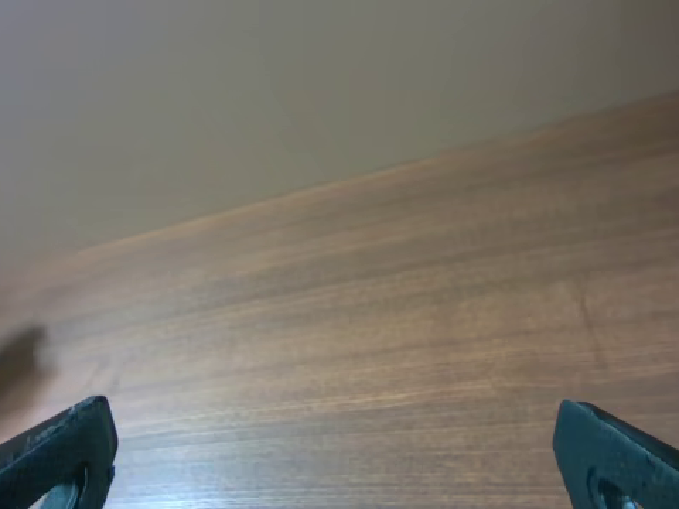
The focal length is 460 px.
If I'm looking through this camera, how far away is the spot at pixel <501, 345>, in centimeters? 34.4
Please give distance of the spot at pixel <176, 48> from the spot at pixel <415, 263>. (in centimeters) 38.9
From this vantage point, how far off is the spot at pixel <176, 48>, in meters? 0.554
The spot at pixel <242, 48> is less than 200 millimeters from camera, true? nope
